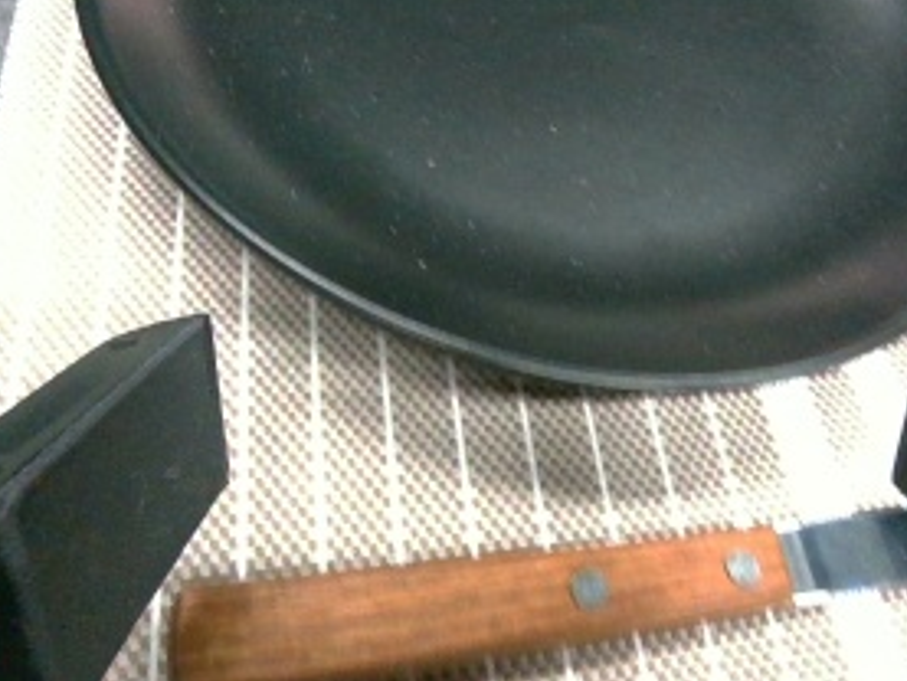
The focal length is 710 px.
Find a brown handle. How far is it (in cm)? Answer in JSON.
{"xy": [270, 636], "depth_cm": 10.1}
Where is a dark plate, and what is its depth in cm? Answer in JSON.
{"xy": [630, 152], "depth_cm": 16.3}
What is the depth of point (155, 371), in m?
0.075
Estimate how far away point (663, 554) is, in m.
0.117
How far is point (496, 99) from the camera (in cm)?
16.4
